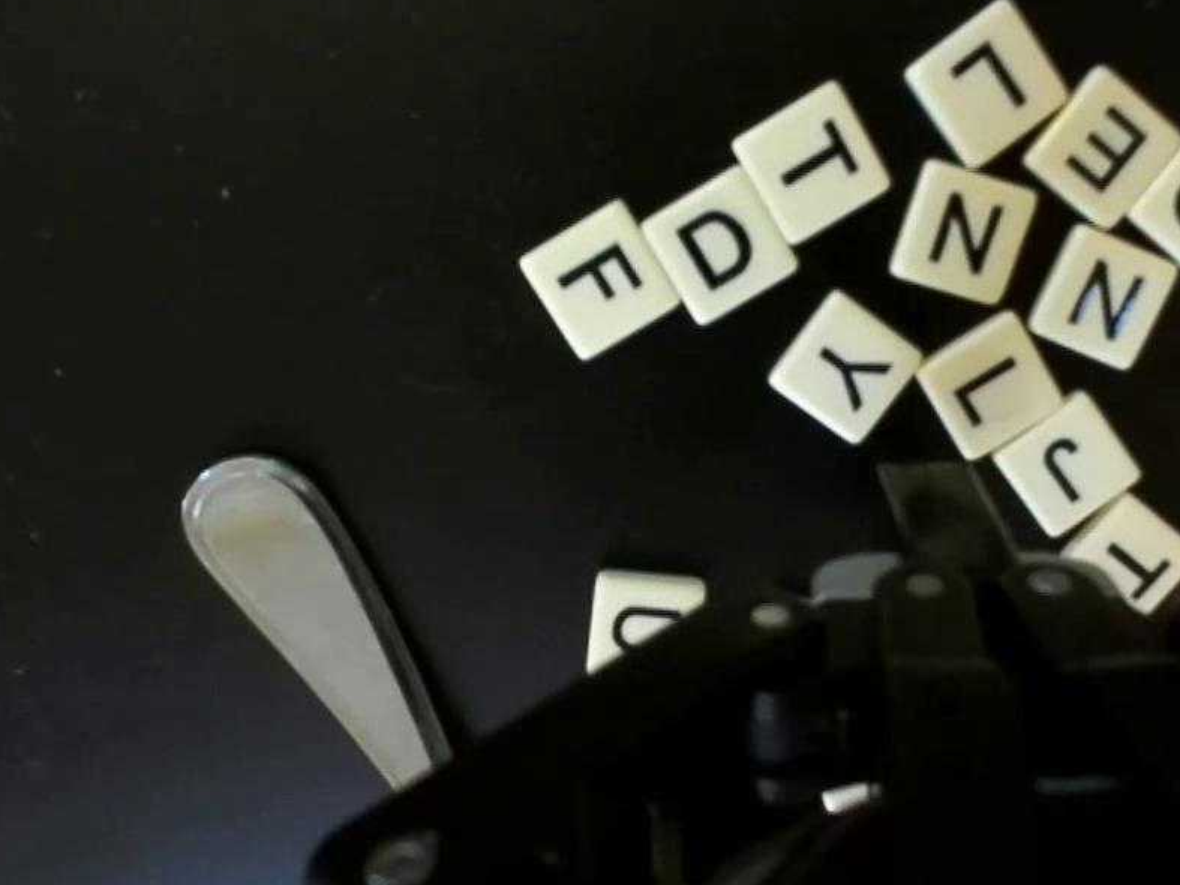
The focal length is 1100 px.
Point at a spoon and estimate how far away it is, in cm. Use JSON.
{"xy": [315, 615], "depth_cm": 18.4}
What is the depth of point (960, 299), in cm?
17.8
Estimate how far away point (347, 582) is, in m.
0.18
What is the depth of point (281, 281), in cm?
17.1
